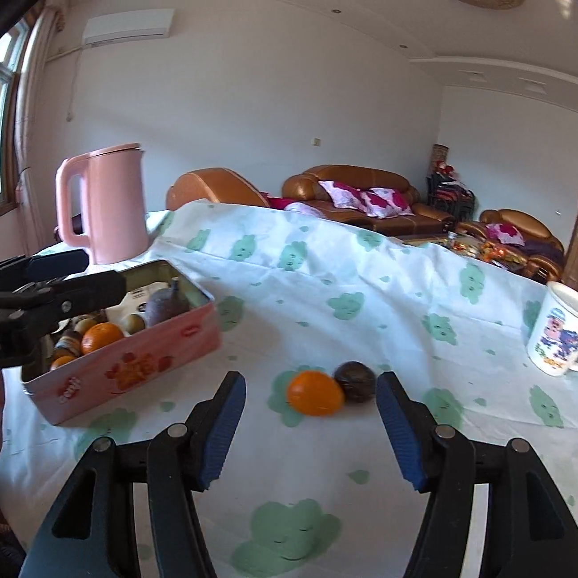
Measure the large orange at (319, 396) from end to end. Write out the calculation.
Real span ≈ 4.1 cm
Opposite edges: (290, 382), (340, 407)
Span in pixels = √((340 - 290)² + (407 - 382)²) = 56 px
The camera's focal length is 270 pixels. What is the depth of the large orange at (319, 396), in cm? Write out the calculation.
Depth = focal length × real span / span in pixels = 270 × 4.1 / 56 = 19.8 cm
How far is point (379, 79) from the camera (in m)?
2.59
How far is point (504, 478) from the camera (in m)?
0.05
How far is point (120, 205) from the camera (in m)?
0.38
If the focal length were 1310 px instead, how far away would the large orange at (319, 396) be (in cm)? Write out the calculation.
Depth = focal length × real span / span in pixels = 1310 × 4.1 / 56 = 95.9 cm
